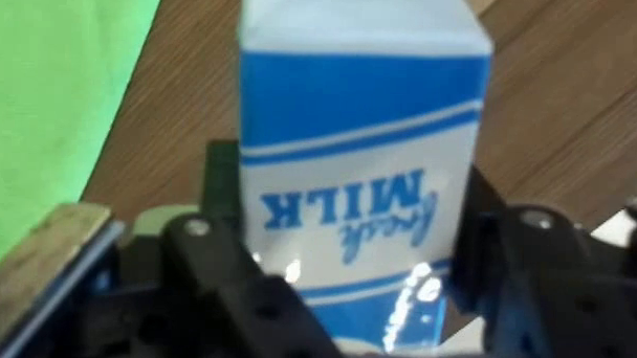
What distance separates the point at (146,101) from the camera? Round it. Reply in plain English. The camera is 36 centimeters from the point at (146,101).
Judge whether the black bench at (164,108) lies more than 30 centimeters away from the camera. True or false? The camera can't see the black bench from here.
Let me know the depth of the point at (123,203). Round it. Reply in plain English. Around 39 centimeters.
